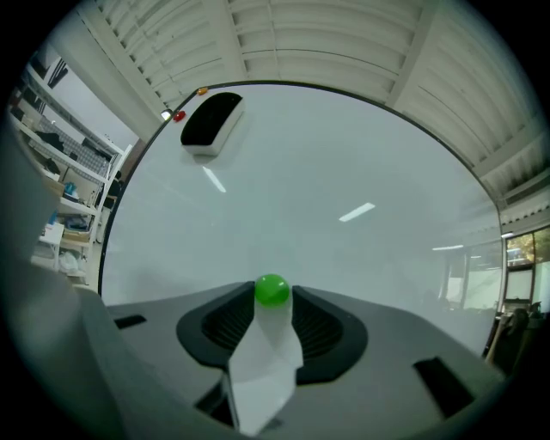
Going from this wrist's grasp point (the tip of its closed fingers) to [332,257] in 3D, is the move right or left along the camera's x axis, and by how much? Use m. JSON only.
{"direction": "right", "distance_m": 0.061}

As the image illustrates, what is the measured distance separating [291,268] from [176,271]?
4.95 inches

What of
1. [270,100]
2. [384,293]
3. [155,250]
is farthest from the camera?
[270,100]

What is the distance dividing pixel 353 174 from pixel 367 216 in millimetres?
52

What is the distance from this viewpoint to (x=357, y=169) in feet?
0.445

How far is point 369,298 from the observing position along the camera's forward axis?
100mm

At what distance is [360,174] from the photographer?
0.134 m

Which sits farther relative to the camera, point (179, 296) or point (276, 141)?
point (276, 141)

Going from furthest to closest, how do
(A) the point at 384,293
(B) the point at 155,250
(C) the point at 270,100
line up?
(C) the point at 270,100 > (B) the point at 155,250 > (A) the point at 384,293

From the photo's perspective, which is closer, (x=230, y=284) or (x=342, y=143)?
(x=230, y=284)

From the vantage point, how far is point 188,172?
0.153m

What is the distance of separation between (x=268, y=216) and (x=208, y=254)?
73 millimetres

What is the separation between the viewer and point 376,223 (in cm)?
11.8

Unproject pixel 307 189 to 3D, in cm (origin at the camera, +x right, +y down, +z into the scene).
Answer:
(3.4, -3.1, 13.3)

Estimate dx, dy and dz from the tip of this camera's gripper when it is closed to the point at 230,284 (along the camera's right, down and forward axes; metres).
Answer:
(-0.035, 0.009, 0.007)

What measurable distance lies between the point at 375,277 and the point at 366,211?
0.068 meters

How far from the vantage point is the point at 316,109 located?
17.1 centimetres

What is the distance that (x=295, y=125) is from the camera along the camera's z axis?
0.526 feet

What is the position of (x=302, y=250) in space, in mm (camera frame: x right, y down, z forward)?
(26, 29, 117)

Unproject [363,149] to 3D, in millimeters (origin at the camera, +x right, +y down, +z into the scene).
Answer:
(121, -95, 144)

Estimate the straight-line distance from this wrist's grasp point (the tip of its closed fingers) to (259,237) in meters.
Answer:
0.040

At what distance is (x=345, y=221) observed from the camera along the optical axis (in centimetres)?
12.1

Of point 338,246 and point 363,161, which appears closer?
point 338,246

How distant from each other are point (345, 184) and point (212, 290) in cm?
18.2

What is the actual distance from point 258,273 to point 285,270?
0.026 m

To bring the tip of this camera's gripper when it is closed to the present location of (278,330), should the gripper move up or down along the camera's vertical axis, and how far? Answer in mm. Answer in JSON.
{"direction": "down", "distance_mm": 50}

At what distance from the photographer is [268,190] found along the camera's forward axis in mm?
135
